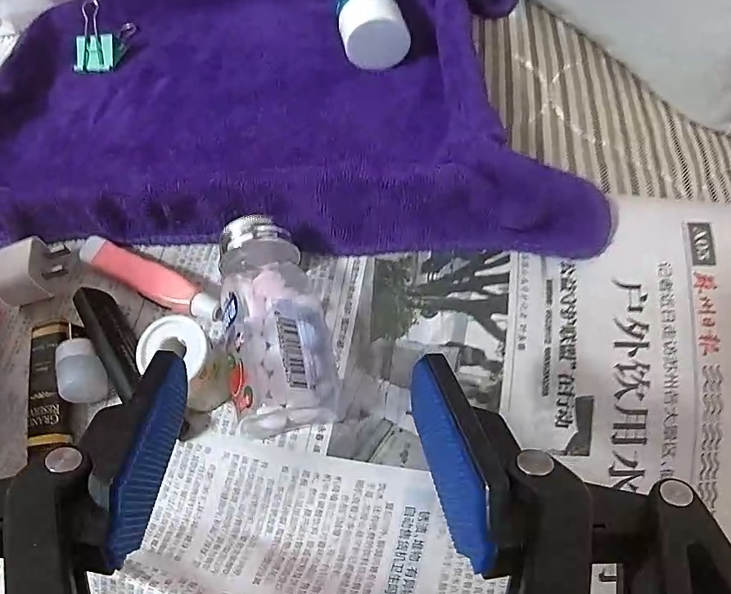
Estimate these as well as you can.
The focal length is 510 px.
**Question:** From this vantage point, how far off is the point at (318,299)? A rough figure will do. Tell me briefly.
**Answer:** The depth is 19 centimeters.

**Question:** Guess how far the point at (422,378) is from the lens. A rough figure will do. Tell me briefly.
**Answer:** The depth is 11 centimeters.

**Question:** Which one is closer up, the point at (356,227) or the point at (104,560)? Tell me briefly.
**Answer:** The point at (104,560) is nearer.

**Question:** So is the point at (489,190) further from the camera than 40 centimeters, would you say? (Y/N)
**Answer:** N.

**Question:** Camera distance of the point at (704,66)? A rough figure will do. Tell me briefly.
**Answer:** It's 19 centimeters away.

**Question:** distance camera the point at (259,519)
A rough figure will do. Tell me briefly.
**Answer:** I'd say 17 centimeters.

